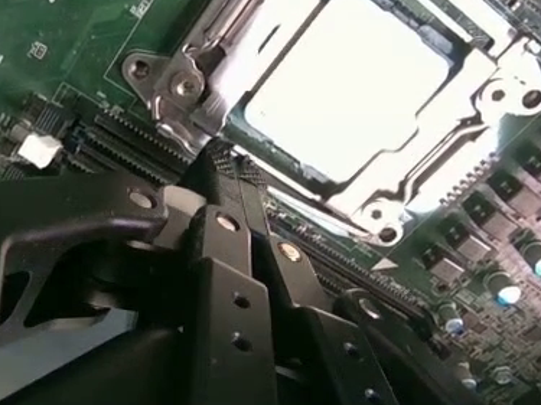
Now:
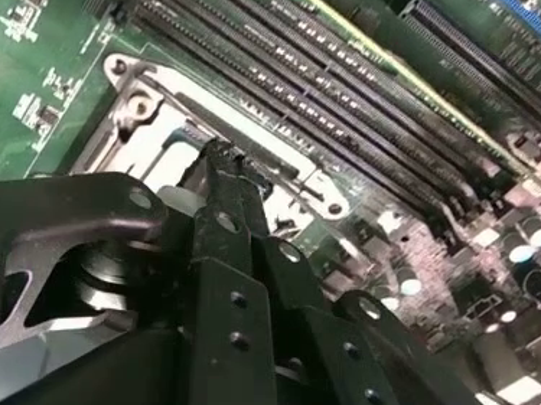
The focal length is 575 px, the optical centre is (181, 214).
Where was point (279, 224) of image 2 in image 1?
[461, 120]
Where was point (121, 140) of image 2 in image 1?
out of view
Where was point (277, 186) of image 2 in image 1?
[468, 60]
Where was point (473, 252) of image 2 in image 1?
out of view
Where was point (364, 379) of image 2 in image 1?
on the gripper
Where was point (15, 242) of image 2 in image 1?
on the gripper
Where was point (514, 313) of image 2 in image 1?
out of view
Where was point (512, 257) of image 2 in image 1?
out of view
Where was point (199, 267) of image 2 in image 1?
on the gripper
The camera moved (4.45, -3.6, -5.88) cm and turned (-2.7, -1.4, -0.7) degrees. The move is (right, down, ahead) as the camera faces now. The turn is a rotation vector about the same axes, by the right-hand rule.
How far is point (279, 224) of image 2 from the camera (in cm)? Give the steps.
In image 1: (461, 120)
Lens distortion: small
With the camera's turn undone = (461, 120) rotated by (2.7, 1.4, 0.7) degrees = (482, 94)
Disparity in x = 482 - 279 = 203 px
Pixels from centre = 482 - 181 = 301 px
Depth = (focal length × move right - pixels from centre × move ahead) / disparity = (575 × 4.45 - 301 × (-5.88)) / 203 = (2558.75 - (-1769.88)) / 203 = 4328.63 / 203 = 21.3 cm
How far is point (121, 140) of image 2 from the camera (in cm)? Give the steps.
In image 1: out of view, so can't triangulate
Estimated depth ≈ 19.5 cm
